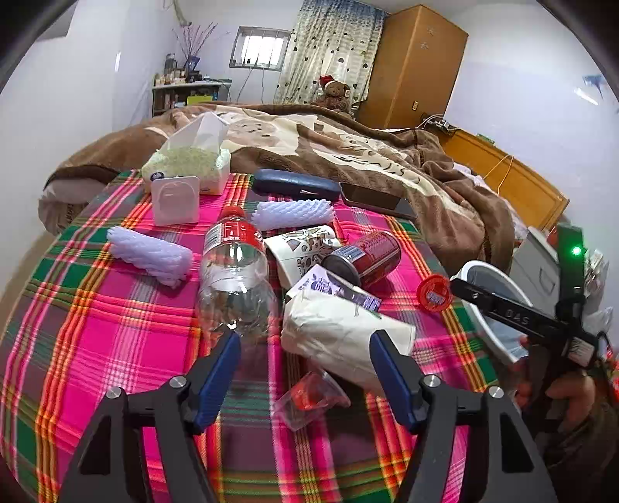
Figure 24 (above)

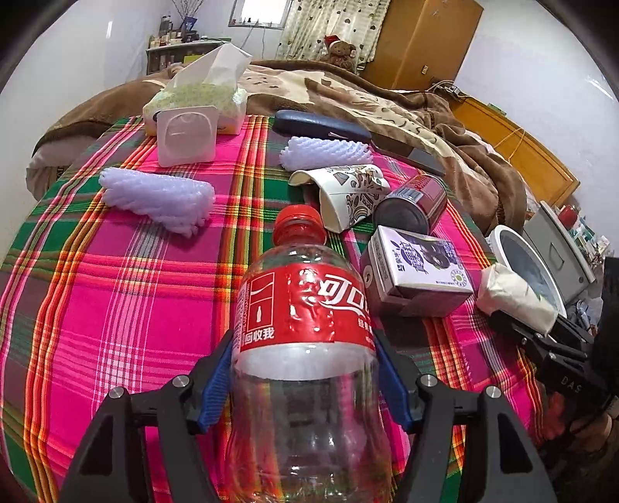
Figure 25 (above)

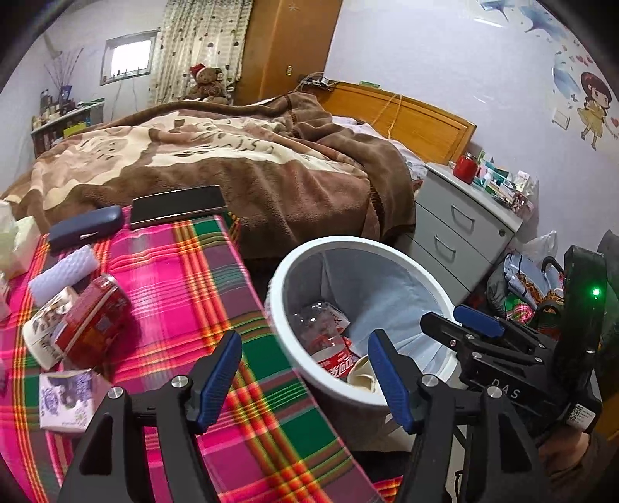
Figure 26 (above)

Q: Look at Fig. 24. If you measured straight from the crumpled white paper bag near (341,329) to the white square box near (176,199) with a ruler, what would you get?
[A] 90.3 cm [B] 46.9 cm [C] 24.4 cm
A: C
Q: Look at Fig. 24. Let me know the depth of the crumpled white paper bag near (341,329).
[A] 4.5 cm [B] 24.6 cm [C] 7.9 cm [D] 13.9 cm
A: D
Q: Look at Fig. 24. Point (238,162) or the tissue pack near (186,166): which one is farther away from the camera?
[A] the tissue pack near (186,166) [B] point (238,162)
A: B
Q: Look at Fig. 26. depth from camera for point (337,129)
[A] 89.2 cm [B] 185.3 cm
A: A
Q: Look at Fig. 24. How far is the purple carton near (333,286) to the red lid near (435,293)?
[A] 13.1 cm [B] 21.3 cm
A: A
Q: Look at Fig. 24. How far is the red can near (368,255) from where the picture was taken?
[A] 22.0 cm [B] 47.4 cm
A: A
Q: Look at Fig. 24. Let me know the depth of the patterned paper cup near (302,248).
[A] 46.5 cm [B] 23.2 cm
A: B
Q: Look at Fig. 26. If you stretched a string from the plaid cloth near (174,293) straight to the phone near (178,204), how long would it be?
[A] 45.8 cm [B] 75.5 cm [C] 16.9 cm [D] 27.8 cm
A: C
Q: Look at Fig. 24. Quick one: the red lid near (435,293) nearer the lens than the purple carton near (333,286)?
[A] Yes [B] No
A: B
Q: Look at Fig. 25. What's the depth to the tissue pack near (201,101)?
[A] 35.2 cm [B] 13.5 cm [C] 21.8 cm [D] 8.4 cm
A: C
